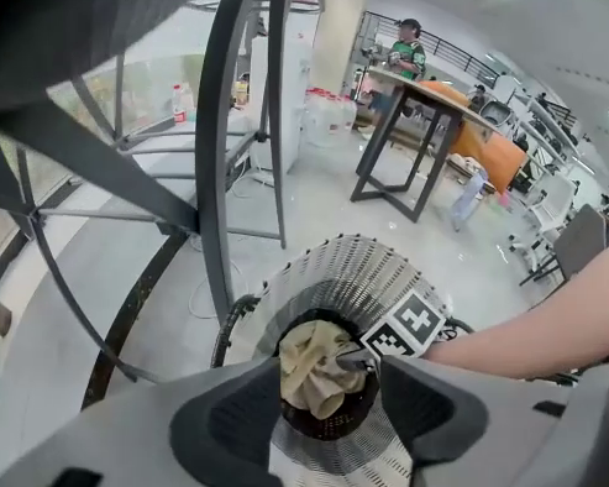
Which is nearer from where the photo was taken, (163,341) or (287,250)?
(163,341)

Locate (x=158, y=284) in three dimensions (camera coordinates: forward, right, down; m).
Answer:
(0.677, -0.611, 0.152)

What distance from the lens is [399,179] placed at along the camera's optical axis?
1649 mm

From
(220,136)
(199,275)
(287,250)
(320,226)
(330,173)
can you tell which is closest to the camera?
(220,136)

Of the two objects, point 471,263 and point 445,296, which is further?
point 471,263

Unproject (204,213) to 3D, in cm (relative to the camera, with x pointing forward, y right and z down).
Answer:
(17.6, -9.7, -3.1)

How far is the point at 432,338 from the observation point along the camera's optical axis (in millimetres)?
173

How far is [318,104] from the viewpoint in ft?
5.301

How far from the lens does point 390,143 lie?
2.531 m

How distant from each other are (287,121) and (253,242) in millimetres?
781

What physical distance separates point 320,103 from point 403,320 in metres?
2.021

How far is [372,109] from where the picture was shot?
10.805ft

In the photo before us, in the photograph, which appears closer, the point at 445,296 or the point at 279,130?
the point at 279,130

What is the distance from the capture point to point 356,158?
176.9 centimetres

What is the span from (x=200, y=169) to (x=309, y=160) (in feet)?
5.133

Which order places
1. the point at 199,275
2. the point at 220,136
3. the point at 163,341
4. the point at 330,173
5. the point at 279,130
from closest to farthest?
the point at 220,136 → the point at 279,130 → the point at 163,341 → the point at 199,275 → the point at 330,173

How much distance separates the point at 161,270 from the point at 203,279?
19.7 centimetres

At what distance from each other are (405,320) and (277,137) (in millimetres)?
381

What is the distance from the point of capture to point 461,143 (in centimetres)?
99.8

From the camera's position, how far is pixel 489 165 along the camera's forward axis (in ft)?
2.970

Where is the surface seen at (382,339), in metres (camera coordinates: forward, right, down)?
(0.201, 0.096, 0.120)

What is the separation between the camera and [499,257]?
110.3 centimetres

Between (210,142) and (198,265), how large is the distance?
742 mm
